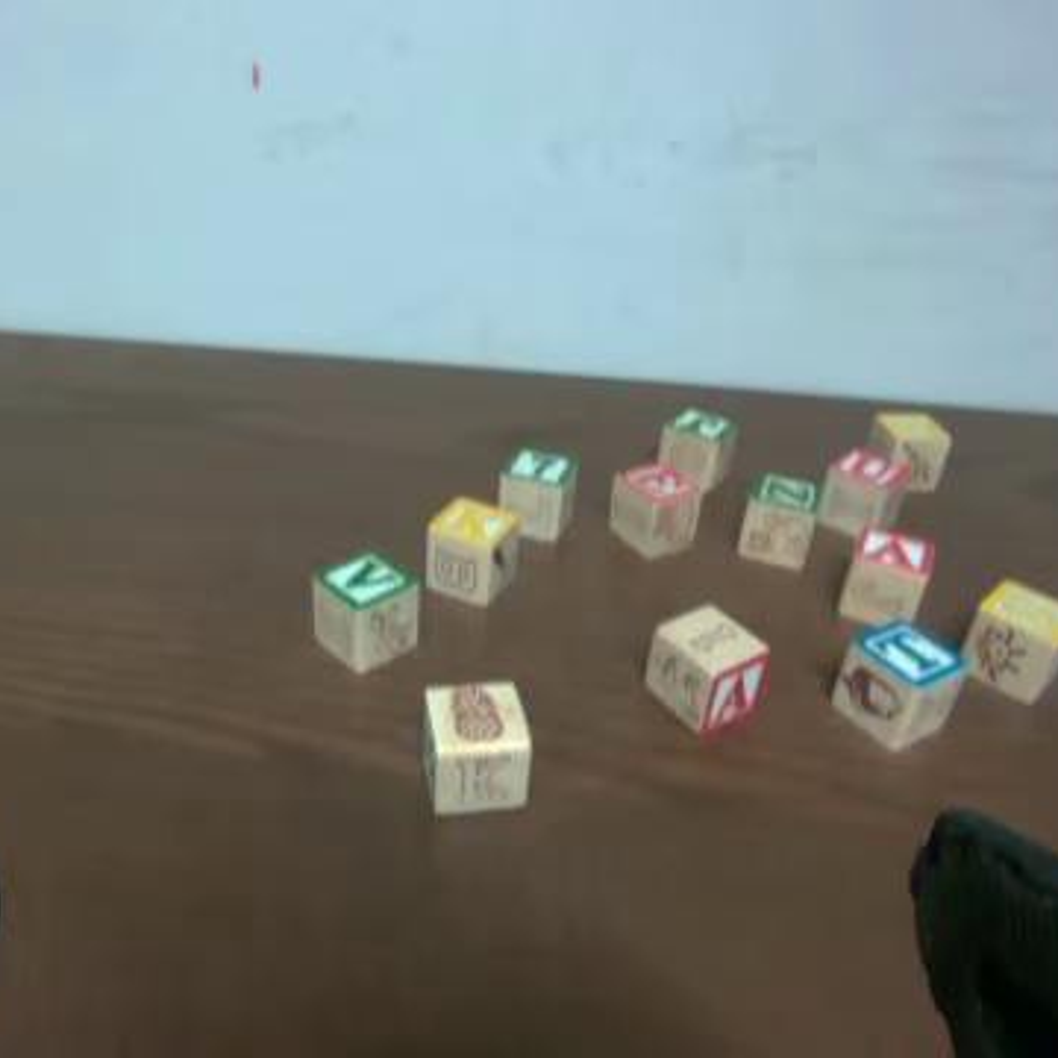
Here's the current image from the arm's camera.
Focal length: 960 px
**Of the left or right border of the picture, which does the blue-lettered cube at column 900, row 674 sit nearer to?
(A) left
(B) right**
B

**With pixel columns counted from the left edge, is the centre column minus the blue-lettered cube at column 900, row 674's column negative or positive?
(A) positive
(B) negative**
B

